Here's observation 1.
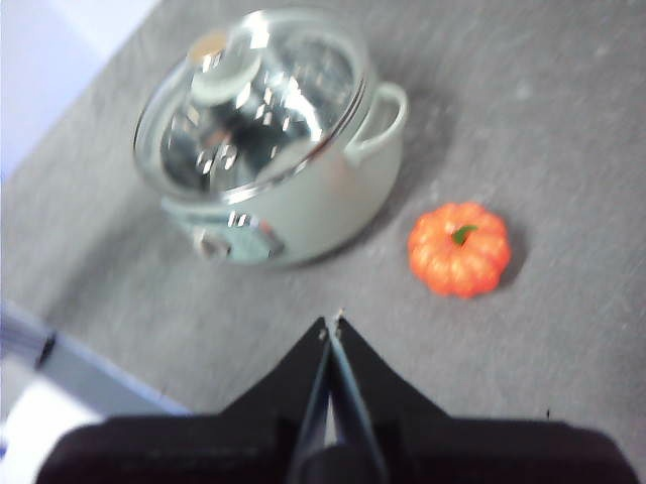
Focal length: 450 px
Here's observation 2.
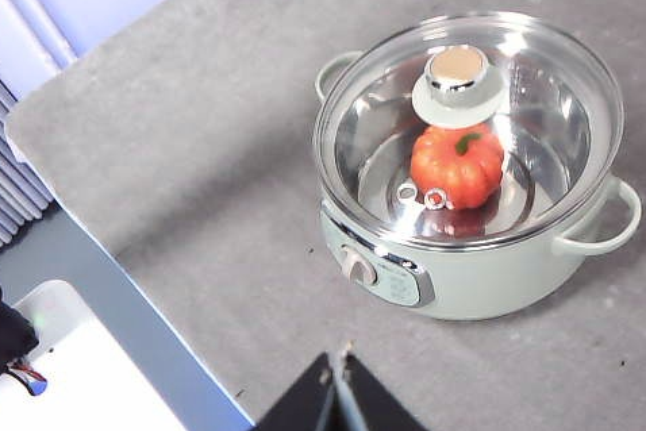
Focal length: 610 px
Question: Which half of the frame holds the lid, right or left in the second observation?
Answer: right

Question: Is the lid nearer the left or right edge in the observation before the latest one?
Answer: left

